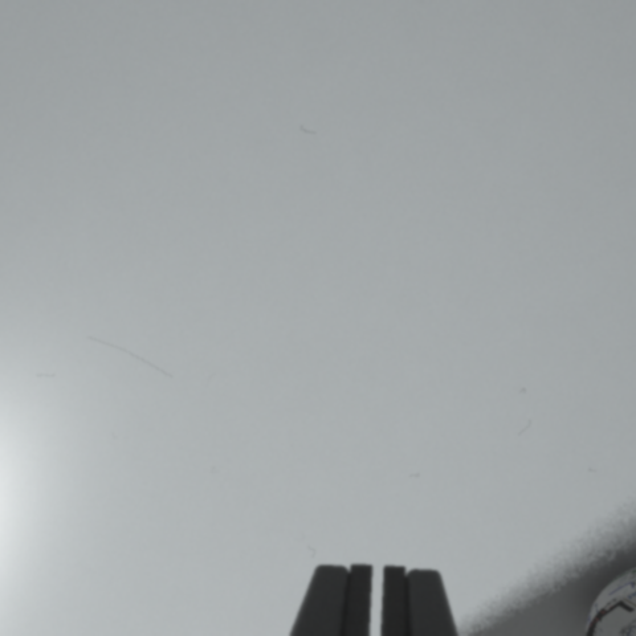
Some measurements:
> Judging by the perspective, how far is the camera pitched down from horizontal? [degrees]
Roughly 58°.
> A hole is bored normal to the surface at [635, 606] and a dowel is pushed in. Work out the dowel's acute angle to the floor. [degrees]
Roughly 90°.
